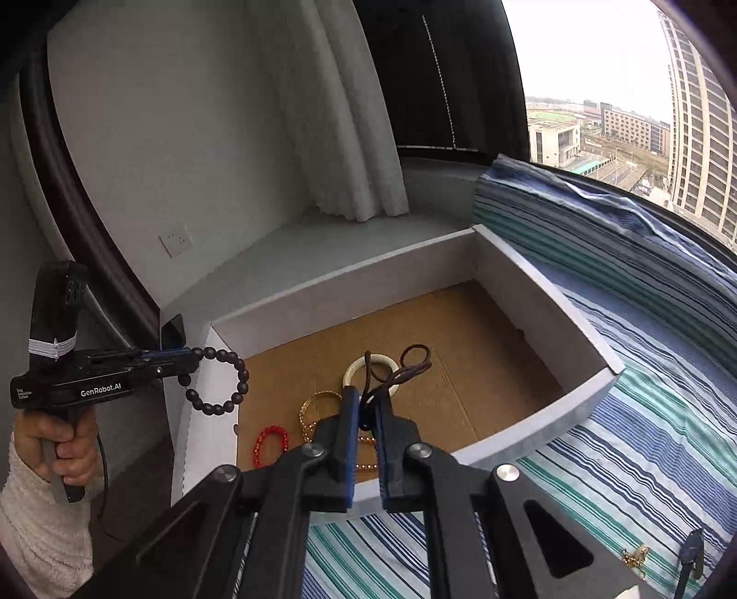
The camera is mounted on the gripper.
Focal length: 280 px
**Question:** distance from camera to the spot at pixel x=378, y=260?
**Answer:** Its depth is about 40.6 centimeters.

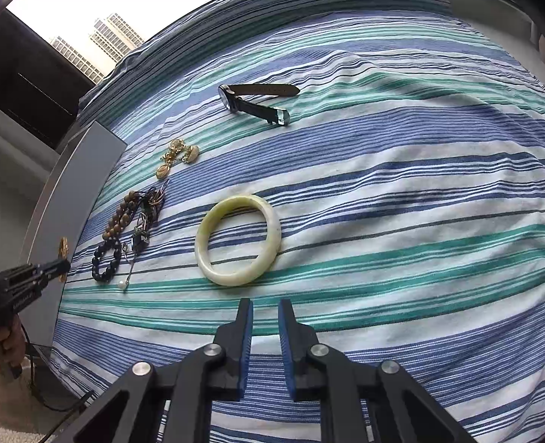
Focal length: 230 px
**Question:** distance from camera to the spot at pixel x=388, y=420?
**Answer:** Its depth is about 4.2 centimeters.

